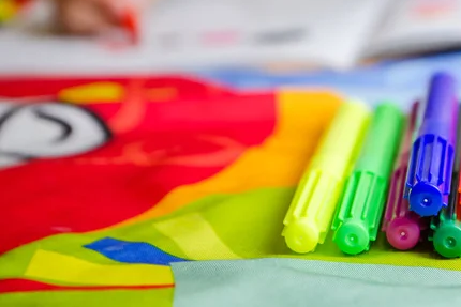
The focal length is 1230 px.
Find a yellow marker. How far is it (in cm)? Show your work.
Position in the image: (325, 179)
Edges: (294, 250), (358, 102)
Size in pixels = sqrt((358 - 294)^2 + (250 - 102)^2) = 161 px
True size ≈ 5.2 cm
Distance from the camera = focal length * true size / size in pixels = 1230 * 5.2 / 161 = 39.7 cm
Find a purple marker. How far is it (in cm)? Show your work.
Position in the image: (397, 202)
Edges: (400, 249), (415, 102)
Size in pixels = sqrt((415 - 400)^2 + (249 - 102)^2) = 148 px
True size ≈ 4.5 cm
Distance from the camera = focal length * true size / size in pixels = 1230 * 4.5 / 148 = 37.4 cm
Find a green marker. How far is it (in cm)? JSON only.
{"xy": [455, 213], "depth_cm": 36.6}
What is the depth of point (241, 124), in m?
0.49
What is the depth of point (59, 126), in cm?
48.6
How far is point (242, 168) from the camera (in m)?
0.45
